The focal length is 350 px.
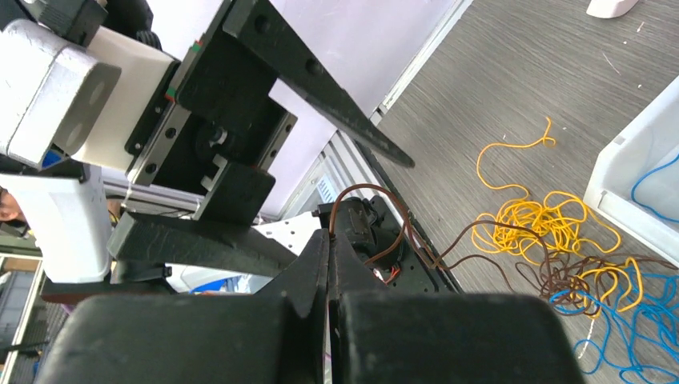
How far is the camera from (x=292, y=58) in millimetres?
164

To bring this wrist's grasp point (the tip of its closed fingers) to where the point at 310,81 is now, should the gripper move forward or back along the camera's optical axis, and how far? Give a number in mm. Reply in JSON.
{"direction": "forward", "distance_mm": 22}

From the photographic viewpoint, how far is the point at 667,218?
0.301 meters

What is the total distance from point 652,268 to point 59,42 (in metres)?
0.439

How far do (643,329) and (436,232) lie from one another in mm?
240

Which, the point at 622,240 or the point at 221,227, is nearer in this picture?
the point at 221,227

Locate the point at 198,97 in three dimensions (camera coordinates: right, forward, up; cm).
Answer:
(-6.3, 15.9, 4.6)

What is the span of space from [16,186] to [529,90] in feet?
1.737

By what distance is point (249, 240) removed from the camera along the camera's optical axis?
0.674 ft

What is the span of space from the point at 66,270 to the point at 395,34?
0.611 metres

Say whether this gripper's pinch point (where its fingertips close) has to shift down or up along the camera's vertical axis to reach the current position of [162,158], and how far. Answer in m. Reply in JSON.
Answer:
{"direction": "up", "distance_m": 0.037}

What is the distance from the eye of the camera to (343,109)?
180 millimetres

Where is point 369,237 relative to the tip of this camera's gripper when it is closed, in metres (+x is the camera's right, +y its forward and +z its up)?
(0.048, 0.304, -0.035)

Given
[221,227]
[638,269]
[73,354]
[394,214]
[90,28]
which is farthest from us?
[394,214]

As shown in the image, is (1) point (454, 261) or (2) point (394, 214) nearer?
(1) point (454, 261)

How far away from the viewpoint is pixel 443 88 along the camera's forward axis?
546 millimetres

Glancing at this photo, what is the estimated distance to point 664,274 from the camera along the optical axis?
0.990 ft

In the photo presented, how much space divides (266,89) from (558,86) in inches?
15.13

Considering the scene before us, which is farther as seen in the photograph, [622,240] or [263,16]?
[622,240]

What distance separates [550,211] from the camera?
1.260ft

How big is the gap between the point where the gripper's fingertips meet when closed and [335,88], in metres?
0.080

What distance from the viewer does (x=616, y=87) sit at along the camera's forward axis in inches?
14.30

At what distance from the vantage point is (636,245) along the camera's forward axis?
0.321 meters

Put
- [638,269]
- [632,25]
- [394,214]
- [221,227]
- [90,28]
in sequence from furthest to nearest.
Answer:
[394,214]
[632,25]
[638,269]
[221,227]
[90,28]

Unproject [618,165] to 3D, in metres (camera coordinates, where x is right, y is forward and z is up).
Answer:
(0.246, 0.298, 0.027)

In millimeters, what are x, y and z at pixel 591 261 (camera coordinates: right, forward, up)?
(255, 342, -65)

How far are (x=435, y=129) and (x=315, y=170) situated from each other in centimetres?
31.2
